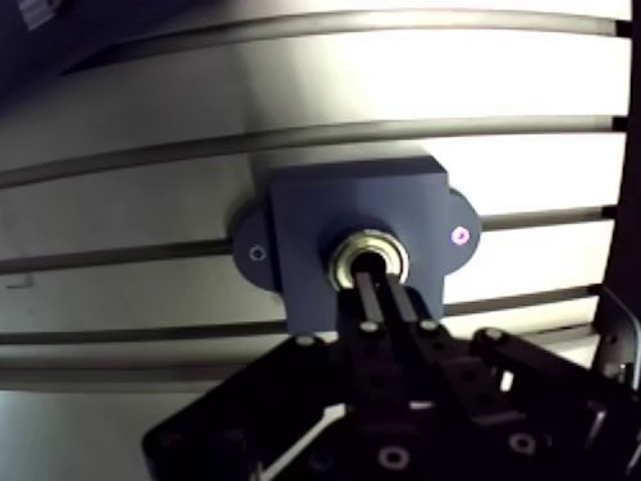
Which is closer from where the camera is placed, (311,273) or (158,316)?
(311,273)

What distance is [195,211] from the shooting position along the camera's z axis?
226 millimetres

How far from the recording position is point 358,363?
11.6cm

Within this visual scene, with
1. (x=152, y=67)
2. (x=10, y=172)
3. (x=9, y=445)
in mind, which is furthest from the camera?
(x=9, y=445)

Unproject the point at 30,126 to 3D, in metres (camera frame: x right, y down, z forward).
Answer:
(-0.138, -0.056, 0.201)

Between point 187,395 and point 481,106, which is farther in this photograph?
point 187,395

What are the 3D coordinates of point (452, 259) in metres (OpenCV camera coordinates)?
(0.063, 0.009, 0.228)

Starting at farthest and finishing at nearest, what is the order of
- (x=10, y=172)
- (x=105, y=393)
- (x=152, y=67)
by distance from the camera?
(x=105, y=393), (x=10, y=172), (x=152, y=67)

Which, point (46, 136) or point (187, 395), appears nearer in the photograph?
point (46, 136)

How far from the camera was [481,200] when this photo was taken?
0.760ft

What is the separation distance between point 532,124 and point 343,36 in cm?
10.2

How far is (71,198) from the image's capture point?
0.22 metres

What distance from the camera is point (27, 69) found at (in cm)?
18.3

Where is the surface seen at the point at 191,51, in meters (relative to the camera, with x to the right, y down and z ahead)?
(-0.054, -0.081, 0.194)

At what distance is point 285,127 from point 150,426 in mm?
195

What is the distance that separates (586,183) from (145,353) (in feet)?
0.85

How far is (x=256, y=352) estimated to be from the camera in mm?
265

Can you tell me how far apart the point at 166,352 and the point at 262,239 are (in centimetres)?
9.6

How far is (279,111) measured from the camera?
20.8 centimetres

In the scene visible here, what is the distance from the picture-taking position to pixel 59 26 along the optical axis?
17.6 cm

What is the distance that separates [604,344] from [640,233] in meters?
1.31

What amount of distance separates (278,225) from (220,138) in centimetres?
5.1

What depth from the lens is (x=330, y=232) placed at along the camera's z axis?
20.5cm
